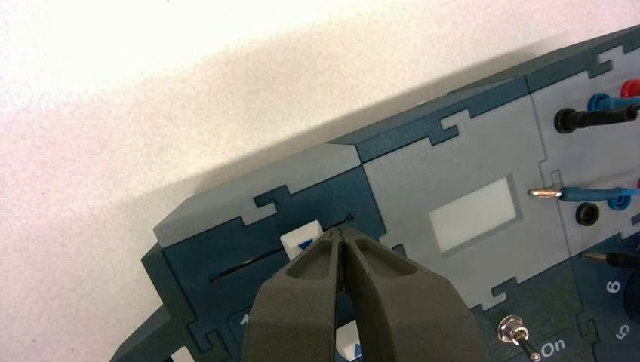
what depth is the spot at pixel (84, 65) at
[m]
Approx. 0.204 m
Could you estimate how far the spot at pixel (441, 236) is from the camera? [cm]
Approx. 17.1 cm
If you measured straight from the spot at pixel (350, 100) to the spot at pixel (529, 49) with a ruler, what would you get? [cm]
Approx. 15.6 cm
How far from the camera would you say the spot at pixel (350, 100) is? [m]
Approx. 0.239 m
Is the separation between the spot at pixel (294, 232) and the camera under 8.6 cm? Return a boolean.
False
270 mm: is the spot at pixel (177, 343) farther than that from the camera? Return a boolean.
False
